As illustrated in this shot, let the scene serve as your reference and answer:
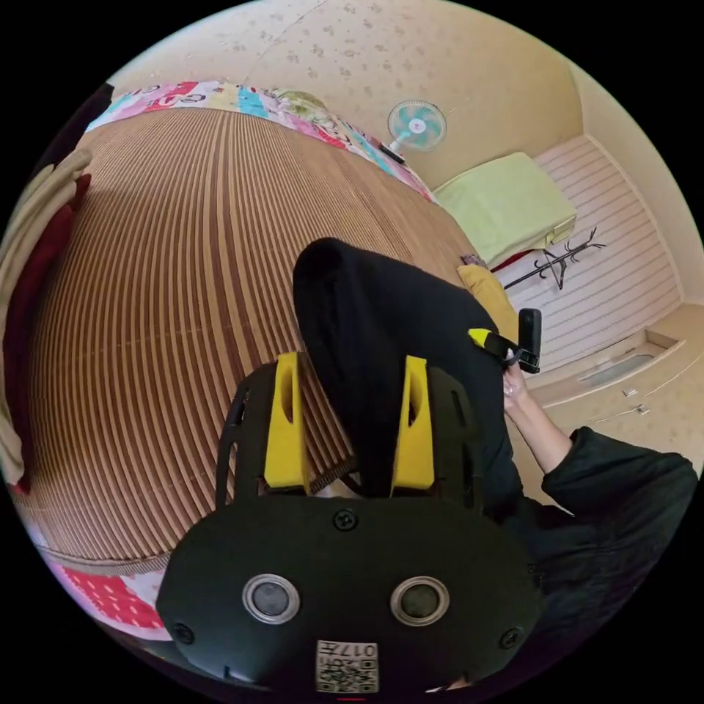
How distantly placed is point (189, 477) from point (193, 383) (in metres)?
0.063

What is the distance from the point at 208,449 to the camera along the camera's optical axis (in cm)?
10.7

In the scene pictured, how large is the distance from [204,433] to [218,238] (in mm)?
182

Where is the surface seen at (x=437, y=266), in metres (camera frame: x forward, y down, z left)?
(0.494, -0.247, -0.223)

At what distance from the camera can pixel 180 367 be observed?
11.3 centimetres

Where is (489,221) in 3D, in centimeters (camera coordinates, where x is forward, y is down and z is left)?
(143.5, -129.0, -127.5)

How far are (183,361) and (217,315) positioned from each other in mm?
47

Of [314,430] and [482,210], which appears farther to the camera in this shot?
[482,210]

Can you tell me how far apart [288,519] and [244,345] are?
0.138m

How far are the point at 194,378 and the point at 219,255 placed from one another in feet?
0.391

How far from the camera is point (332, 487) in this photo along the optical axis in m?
0.152

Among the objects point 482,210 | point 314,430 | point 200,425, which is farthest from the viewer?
point 482,210

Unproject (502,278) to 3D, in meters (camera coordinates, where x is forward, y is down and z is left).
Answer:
(1.838, -0.897, -1.648)

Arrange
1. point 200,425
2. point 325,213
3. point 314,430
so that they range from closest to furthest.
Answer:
1. point 200,425
2. point 314,430
3. point 325,213

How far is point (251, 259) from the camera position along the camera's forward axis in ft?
0.585

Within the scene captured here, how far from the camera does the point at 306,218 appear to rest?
25.3cm

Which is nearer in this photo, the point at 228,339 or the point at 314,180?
the point at 228,339

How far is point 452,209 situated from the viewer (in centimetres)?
161.8

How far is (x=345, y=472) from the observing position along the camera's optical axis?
160 mm

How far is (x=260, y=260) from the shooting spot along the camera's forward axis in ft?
0.607

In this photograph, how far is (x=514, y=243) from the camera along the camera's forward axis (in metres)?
1.362

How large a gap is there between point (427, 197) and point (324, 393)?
47.87 inches

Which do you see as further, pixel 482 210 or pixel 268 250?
pixel 482 210
